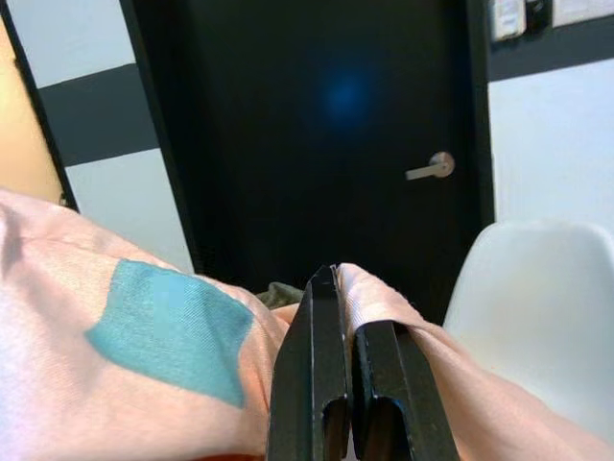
1. In this picture, how far from the camera is point (307, 26)?
a) 62.0 cm
b) 87.7 cm
c) 43.9 cm
b
2. In this picture, how far from the camera is point (440, 89)?
a) 52.7 cm
b) 86.8 cm
b
3. In this picture, how far from the camera is point (23, 45)?
a) 175.7 cm
b) 36.7 cm
c) 104.2 cm
d) 61.8 cm
c
4. In this picture, how far from the camera is point (264, 371)?
a) 8.3 cm
b) 18.6 cm
c) 12.4 cm
a
5. In this picture, how far from the camera is point (63, 289)?
a) 8.9 cm
b) 14.7 cm
a
6. In this picture, how far from the camera is point (524, 437)?
a) 3.6 cm
b) 0.8 cm
c) 7.8 cm
d) 1.7 cm
c
